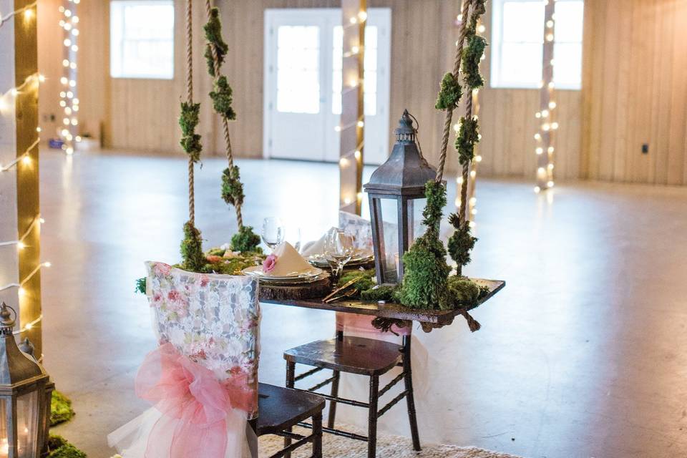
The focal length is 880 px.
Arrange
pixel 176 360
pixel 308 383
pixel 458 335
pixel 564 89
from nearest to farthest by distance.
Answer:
pixel 176 360 < pixel 308 383 < pixel 458 335 < pixel 564 89

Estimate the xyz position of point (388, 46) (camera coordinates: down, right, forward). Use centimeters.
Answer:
(-274, 67, 1329)

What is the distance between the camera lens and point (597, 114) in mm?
12211

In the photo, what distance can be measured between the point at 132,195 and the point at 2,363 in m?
7.35

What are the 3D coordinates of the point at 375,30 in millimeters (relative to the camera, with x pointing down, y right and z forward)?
(-2995, 480, 13344)

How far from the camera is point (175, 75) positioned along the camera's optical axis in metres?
15.0

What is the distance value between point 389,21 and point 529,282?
7829mm

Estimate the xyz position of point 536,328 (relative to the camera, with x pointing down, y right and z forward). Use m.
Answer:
(0.57, 1.10, 5.07)

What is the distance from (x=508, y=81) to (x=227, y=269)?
10298 mm

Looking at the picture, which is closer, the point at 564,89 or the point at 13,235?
the point at 13,235

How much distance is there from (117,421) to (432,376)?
1478 millimetres

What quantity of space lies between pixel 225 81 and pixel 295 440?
54.1 inches

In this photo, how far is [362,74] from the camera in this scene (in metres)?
6.83

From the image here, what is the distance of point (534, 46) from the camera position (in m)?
12.4

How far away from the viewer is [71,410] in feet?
12.1

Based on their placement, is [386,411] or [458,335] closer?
[386,411]

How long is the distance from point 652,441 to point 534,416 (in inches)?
19.1

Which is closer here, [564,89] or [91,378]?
[91,378]

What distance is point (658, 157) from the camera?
11883 millimetres

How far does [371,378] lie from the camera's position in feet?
9.65

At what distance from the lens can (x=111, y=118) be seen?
1571 cm

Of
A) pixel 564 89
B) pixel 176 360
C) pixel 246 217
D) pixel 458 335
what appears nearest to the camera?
pixel 176 360

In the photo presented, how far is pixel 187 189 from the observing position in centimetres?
1024
